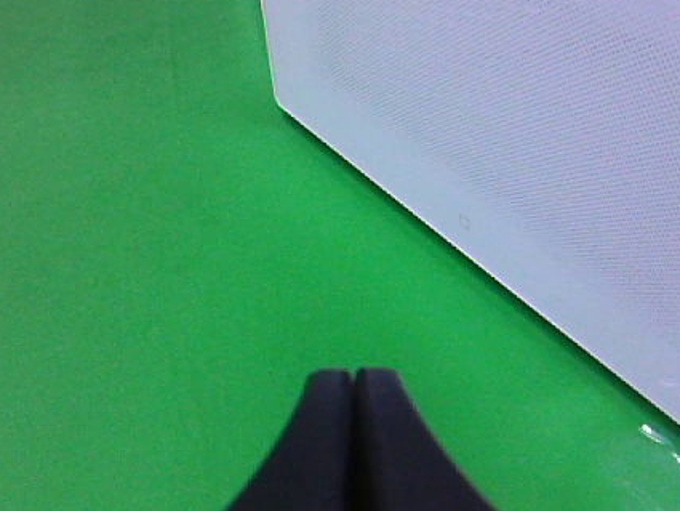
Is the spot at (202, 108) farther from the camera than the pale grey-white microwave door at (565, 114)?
Yes.
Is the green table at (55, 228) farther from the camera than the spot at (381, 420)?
Yes.
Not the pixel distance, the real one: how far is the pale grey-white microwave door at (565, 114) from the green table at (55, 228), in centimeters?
31.9cm.
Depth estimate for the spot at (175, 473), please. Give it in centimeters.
38.4cm.
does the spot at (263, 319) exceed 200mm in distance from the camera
Yes.
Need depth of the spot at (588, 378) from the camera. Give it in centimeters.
40.1cm.
